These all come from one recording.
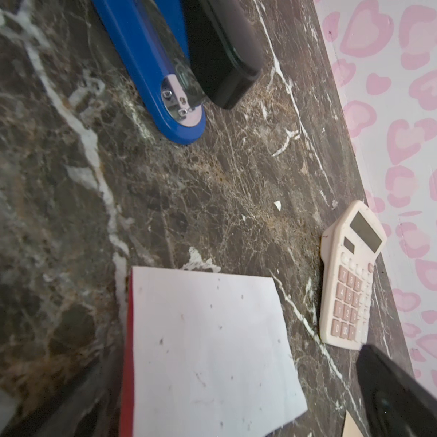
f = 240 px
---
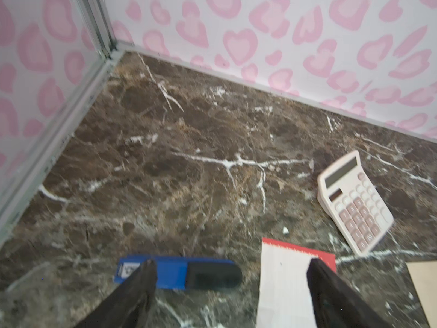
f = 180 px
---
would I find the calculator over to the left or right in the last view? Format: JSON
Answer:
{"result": "right"}
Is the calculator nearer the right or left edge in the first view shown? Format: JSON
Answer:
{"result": "right"}
